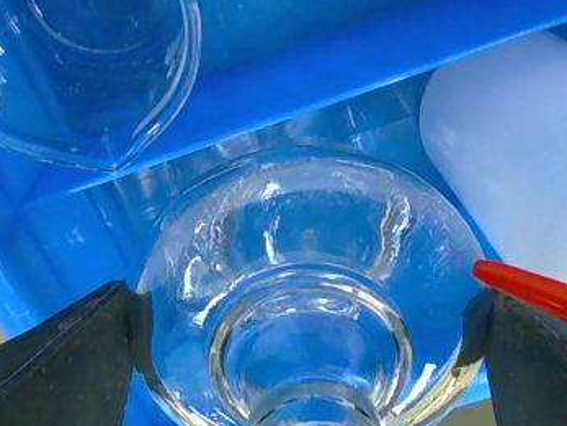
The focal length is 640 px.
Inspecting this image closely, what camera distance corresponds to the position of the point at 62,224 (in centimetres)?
17.7

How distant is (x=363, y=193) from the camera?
123 mm

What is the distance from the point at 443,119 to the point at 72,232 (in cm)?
11.8

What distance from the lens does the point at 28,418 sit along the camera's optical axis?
92mm

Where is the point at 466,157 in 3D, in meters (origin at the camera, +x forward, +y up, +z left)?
(0.188, 0.017, -0.054)

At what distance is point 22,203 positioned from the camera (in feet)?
0.518

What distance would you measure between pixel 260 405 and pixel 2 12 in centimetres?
14.4

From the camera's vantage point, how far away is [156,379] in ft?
0.422

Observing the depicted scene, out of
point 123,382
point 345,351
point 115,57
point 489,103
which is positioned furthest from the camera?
point 115,57

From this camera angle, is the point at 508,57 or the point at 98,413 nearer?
the point at 98,413

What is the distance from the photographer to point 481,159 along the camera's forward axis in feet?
0.584

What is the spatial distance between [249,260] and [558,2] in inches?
4.19

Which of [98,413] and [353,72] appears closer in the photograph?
[98,413]

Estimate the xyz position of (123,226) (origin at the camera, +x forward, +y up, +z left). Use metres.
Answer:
(0.222, -0.005, 0.055)

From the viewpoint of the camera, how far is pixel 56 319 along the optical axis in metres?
0.117

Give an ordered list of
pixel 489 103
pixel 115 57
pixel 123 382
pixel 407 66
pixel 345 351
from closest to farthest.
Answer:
1. pixel 345 351
2. pixel 123 382
3. pixel 407 66
4. pixel 489 103
5. pixel 115 57

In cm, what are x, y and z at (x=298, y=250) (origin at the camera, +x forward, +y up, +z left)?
(12.1, -0.7, -0.3)

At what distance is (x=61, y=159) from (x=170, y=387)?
2.26 inches

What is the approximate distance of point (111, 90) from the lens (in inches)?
8.18

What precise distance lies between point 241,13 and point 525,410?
0.143 m

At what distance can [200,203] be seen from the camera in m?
0.127
